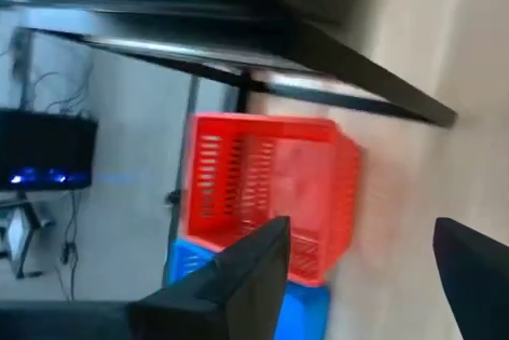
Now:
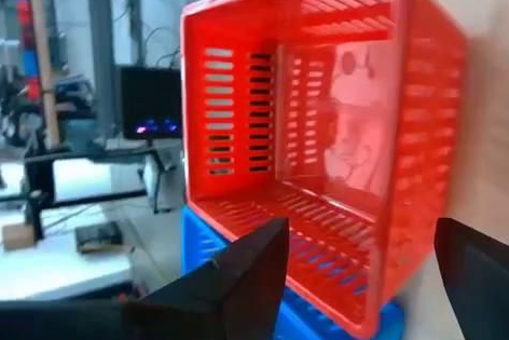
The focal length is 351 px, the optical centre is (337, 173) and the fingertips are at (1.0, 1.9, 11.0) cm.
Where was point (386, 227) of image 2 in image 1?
[329, 233]
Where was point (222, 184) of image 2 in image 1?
[208, 222]
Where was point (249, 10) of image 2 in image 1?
[240, 122]
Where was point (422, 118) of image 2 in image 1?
[341, 184]
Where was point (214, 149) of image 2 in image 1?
[204, 199]
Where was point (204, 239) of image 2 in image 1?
[191, 256]
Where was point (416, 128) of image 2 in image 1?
[339, 189]
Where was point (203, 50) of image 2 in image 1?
[204, 136]
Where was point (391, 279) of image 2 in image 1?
[329, 260]
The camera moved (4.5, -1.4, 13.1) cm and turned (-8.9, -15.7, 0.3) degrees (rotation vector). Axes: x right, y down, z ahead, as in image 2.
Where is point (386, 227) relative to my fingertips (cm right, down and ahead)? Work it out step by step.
Same point in image 1: (329, 233)
Lens distortion: small
Corrected for the turn = (329, 233) rotated by (8.9, 15.7, -0.3) degrees = (427, 178)
Disparity in y = 178 - 227 = -49 px
Pixels from centre = 178 - 173 = 5 px
Depth = (focal length · move down - pixels from centre · move ahead) / disparity = (351 · (-1.4) - 5 · 13.1) / (-49) = (-491.4 - 65.5) / (-49) = -556.9 / (-49) = 11.4 cm
Right of the camera = (x - centre x) · depth / focal length = (386 - 337) · 11.4 / 351 = 1.6 cm
Down from the camera = (y - centre y) · depth / focal length = (227 - 173) · 11.4 / 351 = 1.8 cm
From the fingertips = (right, down, depth) - fingertips = (1.6, 1.8, 11.4) - (1.0, 1.9, 11.0) = (0.6, -0.1, 0.4) cm
Between the fingers? yes
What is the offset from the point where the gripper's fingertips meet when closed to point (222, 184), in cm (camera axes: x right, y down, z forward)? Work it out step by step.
Same point in image 1: (208, 222)
Lens distortion: small
Corrected for the turn = (208, 222) rotated by (8.9, 15.7, -0.3) degrees = (310, 166)
Disparity in x = 310 - 222 = 88 px
Pixels from centre = 310 - 337 = -27 px
Depth = (focal length · move right - pixels from centre · move ahead) / disparity = (351 · 4.5 - (-27) · 13.1) / 88 = (1579.5 - (-353.7)) / 88 = 1933.2 / 88 = 22.0 cm
Right of the camera = (x - centre x) · depth / focal length = (222 - 337) · 22.0 / 351 = -7.2 cm
Down from the camera = (y - centre y) · depth / focal length = (184 - 173) · 22.0 / 351 = 0.7 cm
From the fingertips = (right, down, depth) - fingertips = (-7.2, 0.7, 22.0) - (1.0, 1.9, 11.0) = (-8.2, -1.2, 11.0) cm
Between the fingers? no
